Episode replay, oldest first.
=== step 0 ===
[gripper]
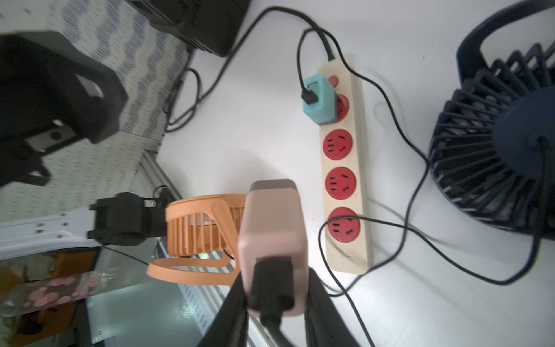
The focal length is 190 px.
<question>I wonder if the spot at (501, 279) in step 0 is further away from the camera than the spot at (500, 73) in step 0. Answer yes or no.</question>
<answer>Yes.</answer>
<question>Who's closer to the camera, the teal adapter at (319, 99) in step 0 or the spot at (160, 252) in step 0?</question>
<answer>teal adapter at (319, 99) in step 0</answer>
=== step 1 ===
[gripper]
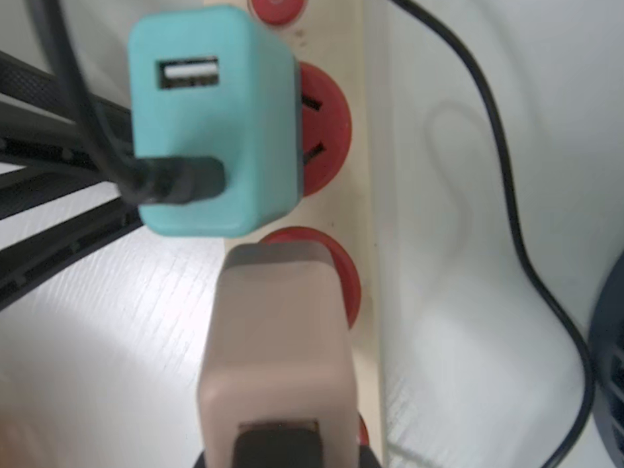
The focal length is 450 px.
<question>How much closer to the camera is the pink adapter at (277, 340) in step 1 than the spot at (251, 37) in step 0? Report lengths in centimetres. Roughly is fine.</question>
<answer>34</answer>
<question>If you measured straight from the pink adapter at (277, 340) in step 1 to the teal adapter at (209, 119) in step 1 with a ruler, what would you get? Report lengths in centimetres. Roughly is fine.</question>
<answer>4</answer>
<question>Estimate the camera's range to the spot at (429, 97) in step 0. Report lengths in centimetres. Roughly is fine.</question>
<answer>22</answer>
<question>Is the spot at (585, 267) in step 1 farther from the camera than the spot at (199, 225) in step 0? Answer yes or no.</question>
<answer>No.</answer>
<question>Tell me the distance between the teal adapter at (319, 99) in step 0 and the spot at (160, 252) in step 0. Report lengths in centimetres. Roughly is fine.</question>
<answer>51</answer>
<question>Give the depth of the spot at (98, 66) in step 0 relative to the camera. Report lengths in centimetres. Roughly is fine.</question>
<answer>15</answer>
